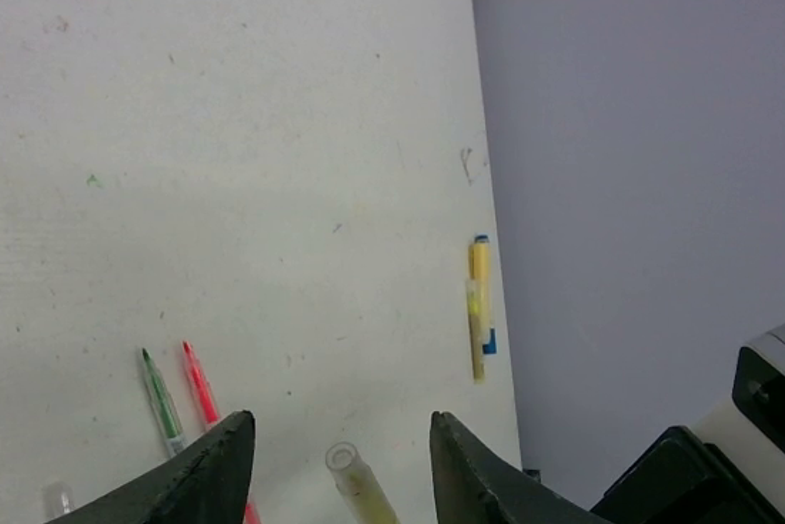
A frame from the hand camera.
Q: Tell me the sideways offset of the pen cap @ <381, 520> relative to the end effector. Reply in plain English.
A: Probably 0.9 cm to the right.
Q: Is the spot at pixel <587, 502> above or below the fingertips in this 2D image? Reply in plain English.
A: The spot at pixel <587, 502> appears below the fingertips in the 2D image.
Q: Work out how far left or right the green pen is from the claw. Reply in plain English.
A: Estimate: 9.7 cm to the left.
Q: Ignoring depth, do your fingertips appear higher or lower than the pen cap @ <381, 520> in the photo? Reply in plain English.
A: In the photo, the fingertips appear higher than the pen cap @ <381, 520>.
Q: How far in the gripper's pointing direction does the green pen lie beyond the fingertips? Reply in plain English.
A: About 7.3 cm along the axis.
